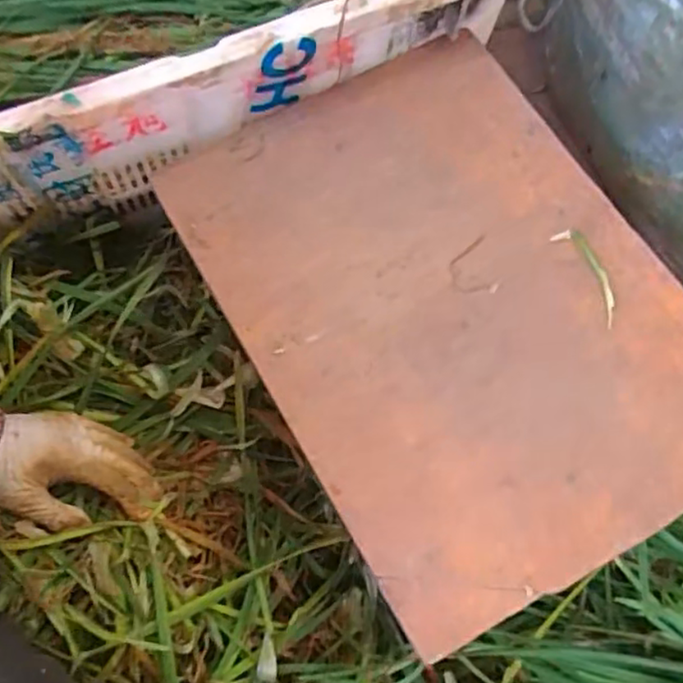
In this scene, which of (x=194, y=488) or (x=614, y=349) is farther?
(x=194, y=488)

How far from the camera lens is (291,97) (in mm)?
599

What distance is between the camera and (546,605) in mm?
659

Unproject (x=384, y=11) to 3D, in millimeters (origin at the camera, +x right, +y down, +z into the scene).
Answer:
(33, -261, 537)

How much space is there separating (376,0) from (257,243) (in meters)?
0.21

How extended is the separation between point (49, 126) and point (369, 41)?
0.28 meters

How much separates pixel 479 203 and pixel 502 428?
7.78 inches

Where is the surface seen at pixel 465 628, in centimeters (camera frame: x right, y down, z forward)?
(8.4, 19.6, 43.2)

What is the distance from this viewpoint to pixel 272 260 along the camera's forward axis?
1.750 feet

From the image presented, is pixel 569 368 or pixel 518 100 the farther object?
pixel 518 100

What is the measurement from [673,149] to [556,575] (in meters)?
0.46

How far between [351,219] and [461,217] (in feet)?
0.30

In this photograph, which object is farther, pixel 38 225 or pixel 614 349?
pixel 38 225

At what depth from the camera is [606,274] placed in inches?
21.22

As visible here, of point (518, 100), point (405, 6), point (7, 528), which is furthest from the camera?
point (518, 100)

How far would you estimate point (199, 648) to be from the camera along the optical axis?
1.645 ft

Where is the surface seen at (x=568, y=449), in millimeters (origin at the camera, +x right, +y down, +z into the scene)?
(166, 80, 480)

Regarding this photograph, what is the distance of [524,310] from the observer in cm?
52.3

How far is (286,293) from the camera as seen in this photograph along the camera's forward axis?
52.2 centimetres

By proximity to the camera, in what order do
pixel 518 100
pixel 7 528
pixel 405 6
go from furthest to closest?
pixel 518 100
pixel 405 6
pixel 7 528

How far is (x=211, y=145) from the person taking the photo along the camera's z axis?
0.58 m

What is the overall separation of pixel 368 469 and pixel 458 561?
9.0cm

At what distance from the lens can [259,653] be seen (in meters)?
0.51
